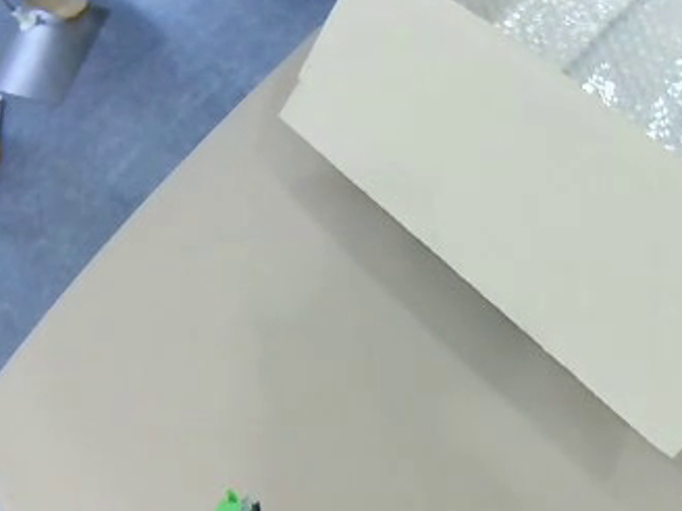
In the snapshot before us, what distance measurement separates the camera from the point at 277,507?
47.2cm

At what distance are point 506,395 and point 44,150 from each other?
5.636 feet

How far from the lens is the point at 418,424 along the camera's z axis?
460mm

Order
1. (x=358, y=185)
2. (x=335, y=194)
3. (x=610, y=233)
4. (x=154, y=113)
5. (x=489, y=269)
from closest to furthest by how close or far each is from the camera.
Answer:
(x=610, y=233) → (x=489, y=269) → (x=358, y=185) → (x=335, y=194) → (x=154, y=113)

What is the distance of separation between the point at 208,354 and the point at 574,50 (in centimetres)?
33.2

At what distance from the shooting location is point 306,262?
0.516 m

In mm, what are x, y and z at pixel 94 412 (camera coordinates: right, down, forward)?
(-186, 114, 536)

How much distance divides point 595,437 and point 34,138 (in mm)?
1824

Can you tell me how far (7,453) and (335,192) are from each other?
33.4 cm

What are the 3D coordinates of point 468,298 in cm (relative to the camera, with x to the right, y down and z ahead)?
(8.1, 2.7, 47.4)

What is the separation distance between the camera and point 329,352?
0.492 metres

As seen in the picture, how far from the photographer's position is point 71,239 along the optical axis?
1.749 metres

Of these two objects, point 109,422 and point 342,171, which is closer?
point 342,171

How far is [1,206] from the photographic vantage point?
1866mm

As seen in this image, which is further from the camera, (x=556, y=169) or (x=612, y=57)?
(x=612, y=57)

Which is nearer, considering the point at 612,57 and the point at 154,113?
the point at 612,57

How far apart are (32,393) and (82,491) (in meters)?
0.091

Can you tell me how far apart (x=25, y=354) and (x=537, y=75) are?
43.9 centimetres

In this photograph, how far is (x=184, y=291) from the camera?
1.772 feet

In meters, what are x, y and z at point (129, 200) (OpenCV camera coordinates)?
(-0.496, -0.132, 1.724)

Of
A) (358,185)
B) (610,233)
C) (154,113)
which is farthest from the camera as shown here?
(154,113)

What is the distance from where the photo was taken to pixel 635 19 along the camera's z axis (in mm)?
491

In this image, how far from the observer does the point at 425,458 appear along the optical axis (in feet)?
1.484
